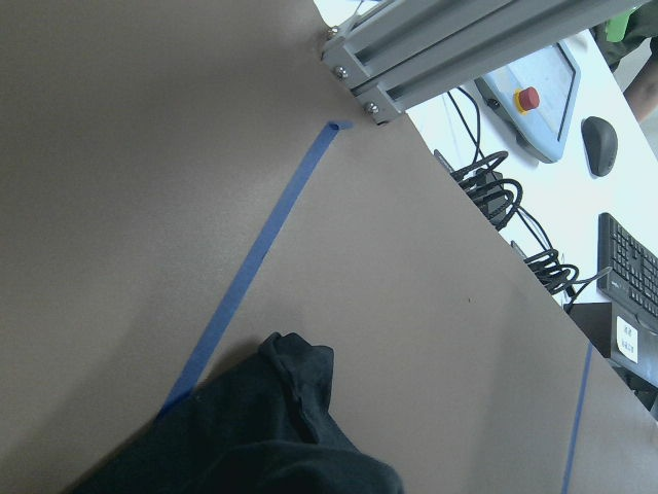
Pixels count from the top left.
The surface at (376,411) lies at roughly 31.4 centimeters from the camera.
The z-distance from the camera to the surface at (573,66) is 77.4 centimeters.
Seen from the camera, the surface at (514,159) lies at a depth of 68.5 centimeters.
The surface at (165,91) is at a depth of 24.6 centimeters.
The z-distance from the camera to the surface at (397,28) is 27.3 centimeters.
